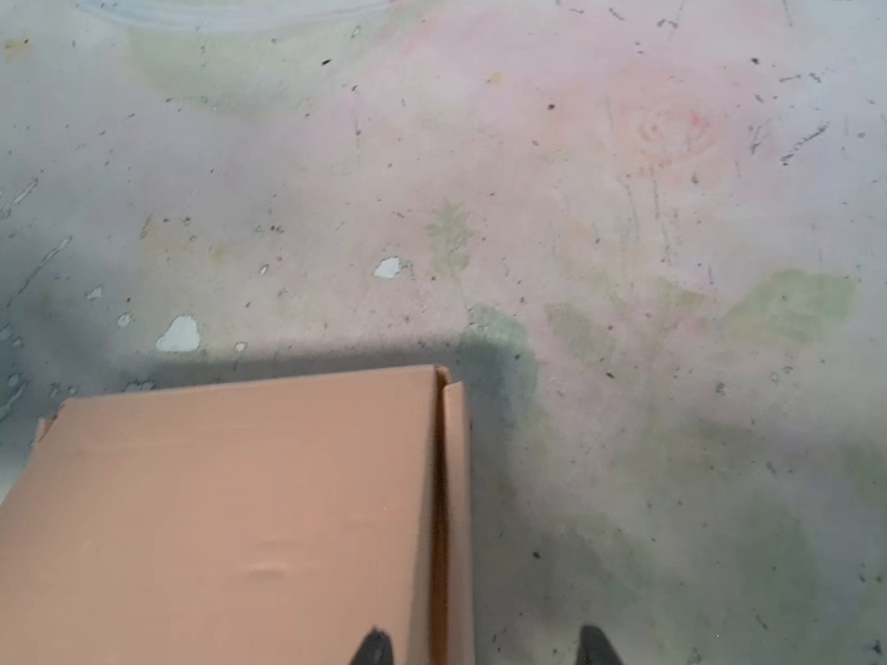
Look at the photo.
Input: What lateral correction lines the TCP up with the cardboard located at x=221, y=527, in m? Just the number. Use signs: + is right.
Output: -0.072
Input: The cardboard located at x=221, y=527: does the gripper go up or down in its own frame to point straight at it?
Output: down
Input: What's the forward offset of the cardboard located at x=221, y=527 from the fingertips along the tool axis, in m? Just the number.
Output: 0.062
